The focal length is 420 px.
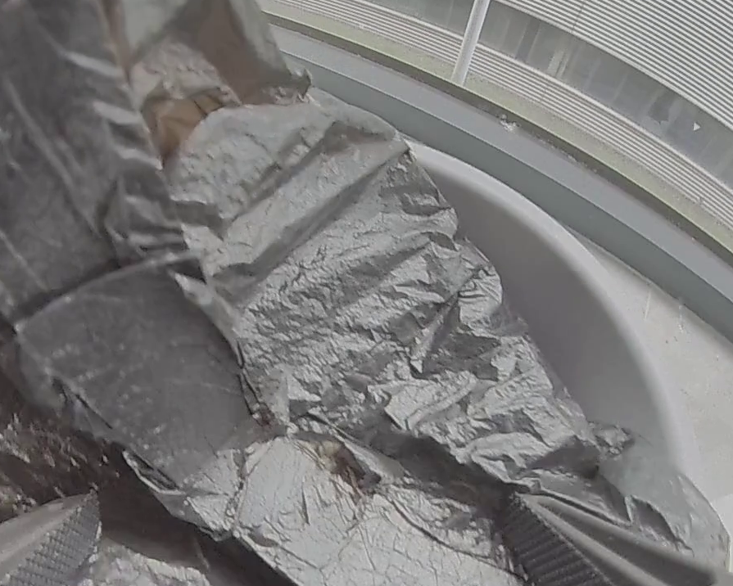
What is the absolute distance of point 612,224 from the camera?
1.588 feet

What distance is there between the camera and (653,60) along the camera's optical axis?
40.7 centimetres

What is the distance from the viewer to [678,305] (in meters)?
0.48

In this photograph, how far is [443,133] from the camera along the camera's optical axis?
530mm

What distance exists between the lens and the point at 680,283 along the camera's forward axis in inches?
18.65

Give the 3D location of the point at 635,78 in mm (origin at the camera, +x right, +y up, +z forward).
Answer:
(324, 245, 432)

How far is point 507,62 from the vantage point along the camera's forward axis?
0.50m

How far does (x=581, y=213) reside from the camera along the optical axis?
19.55 inches

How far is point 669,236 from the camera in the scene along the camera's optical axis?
0.48 metres

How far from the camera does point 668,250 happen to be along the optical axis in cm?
46.6
